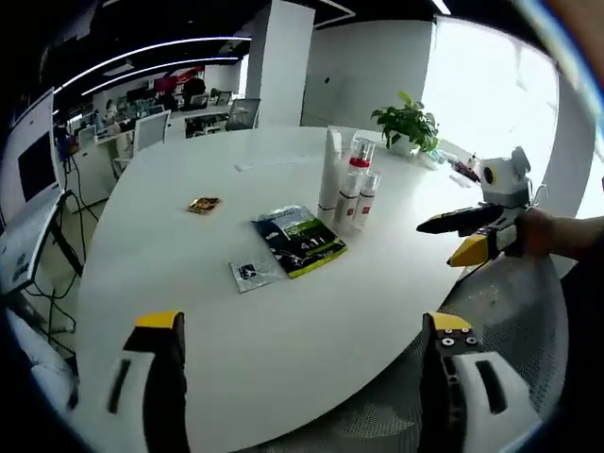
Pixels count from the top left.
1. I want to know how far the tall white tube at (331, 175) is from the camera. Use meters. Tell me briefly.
The tall white tube at (331, 175) appears at a camera distance of 0.330m.
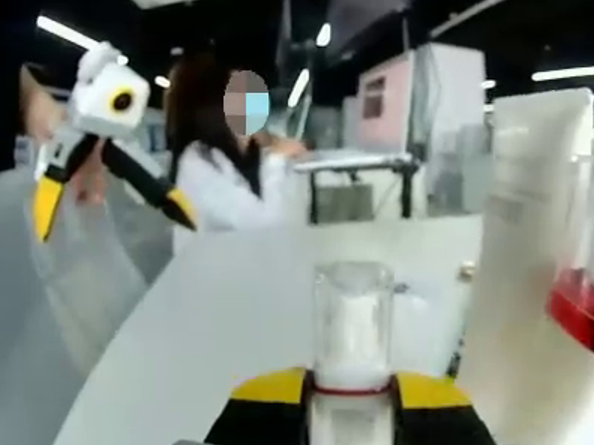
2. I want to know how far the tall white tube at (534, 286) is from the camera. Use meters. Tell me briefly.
The tall white tube at (534, 286) appears at a camera distance of 0.087m.
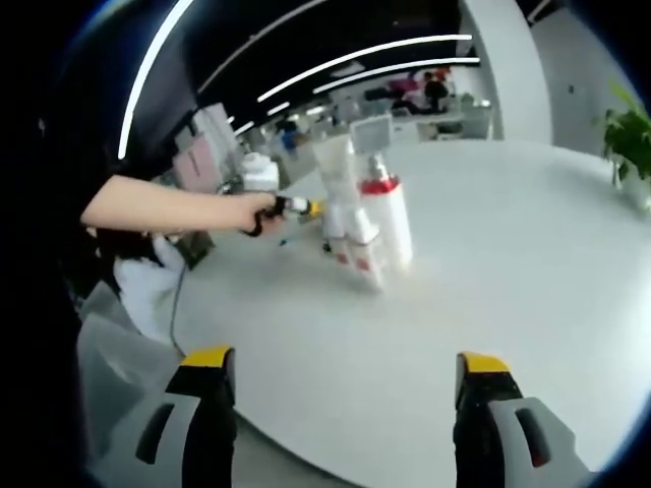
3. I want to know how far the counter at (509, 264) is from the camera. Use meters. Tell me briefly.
The counter at (509, 264) appears at a camera distance of 0.223m.
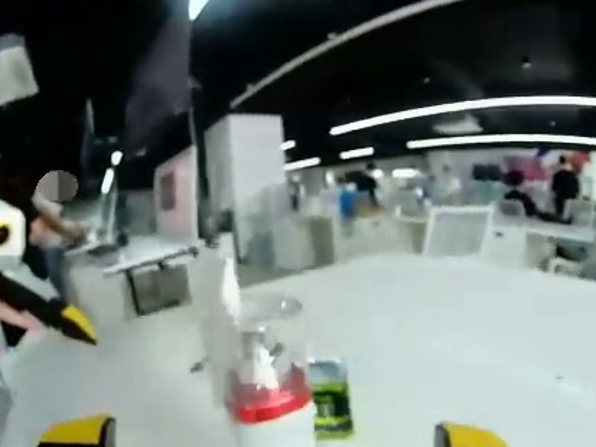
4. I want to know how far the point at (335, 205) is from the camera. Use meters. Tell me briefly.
The point at (335, 205) appears at a camera distance of 3.369m.
